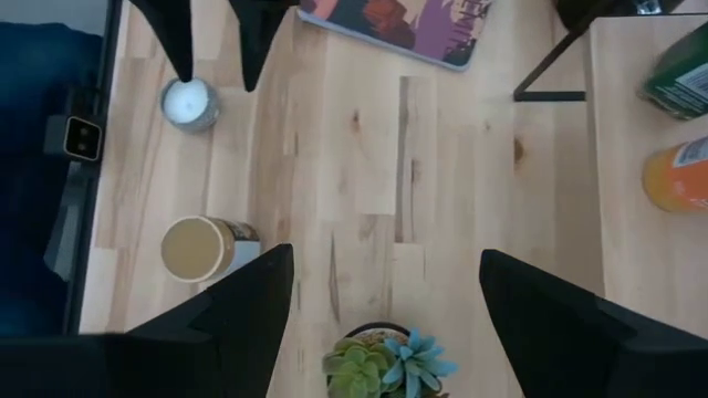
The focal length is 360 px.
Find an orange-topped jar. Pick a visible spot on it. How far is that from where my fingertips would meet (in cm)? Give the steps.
Where the fingertips would meet: at (391, 263), depth ≈ 10.9 cm
Orange-topped jar: at (677, 166), depth ≈ 22.3 cm
Ahead = object depth - fingertip depth = 22.3 - 10.9 = 11.4 cm
Right of the fingertips ≈ 19.1 cm
Down from the fingertips ≈ -4.1 cm
Total distance = √(ahead² + right² + down²) = √(11.4² + 19.1² + (-4.1)²) = 22.6 cm
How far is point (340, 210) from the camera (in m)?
0.412
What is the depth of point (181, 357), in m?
0.049
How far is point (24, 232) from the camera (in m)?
0.731
